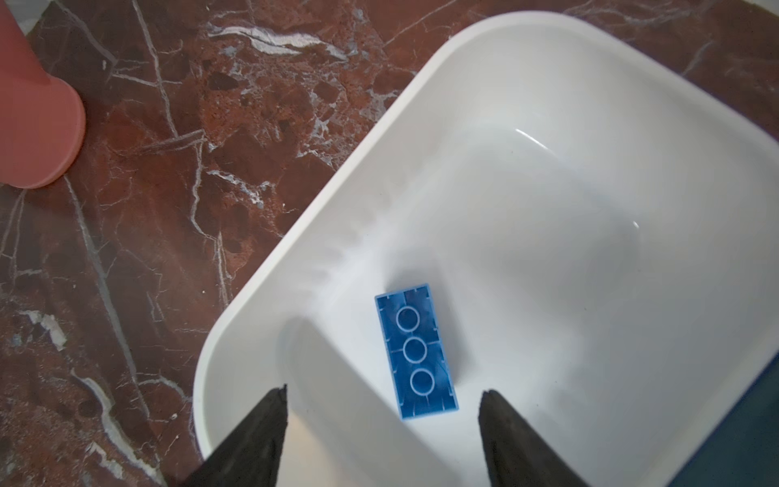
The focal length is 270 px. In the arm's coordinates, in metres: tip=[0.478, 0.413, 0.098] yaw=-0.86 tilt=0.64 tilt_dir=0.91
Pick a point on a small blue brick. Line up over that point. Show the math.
Small blue brick: at (407, 311)
Where the gripper would land: (397, 361)
Offset right in the image ≈ 0.005 m
Offset up in the image ≈ 0.025 m
Image right, in the arm's axes = (cos(yaw), sin(yaw)) = (cos(-0.86), sin(-0.86)) = (0.652, -0.758)
Image up, in the arm's axes = (-sin(yaw), cos(yaw)) = (0.758, 0.652)
Move = offset right · image right + offset up · image up = 0.005 · (0.652, -0.758) + 0.025 · (0.758, 0.652) = (0.022, 0.013) m
Goal = tip + move = (0.478, 0.413) + (0.022, 0.013) = (0.500, 0.426) m
Length of the move = √(0.022² + 0.013²) = 0.026 m
Lined up before the move (within 0.02 m)? 0.026 ≥ 0.02, so no
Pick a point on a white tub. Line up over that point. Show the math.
White tub: at (553, 183)
Where the gripper would land: (397, 361)
Offset right in the image ≈ 0.096 m
Offset up in the image ≈ 0.097 m
Image right, in the arm's axes = (cos(yaw), sin(yaw)) = (cos(-0.86), sin(-0.86)) = (0.652, -0.758)
Image up, in the arm's axes = (-sin(yaw), cos(yaw)) = (0.758, 0.652)
Move = offset right · image right + offset up · image up = 0.096 · (0.652, -0.758) + 0.097 · (0.758, 0.652) = (0.136, -0.010) m
Goal = tip + move = (0.478, 0.413) + (0.136, -0.010) = (0.614, 0.403) m
Length of the move = √(0.136² + (-0.010)²) = 0.136 m
Lined up before the move (within 0.02 m)? 0.136 ≥ 0.02, so no
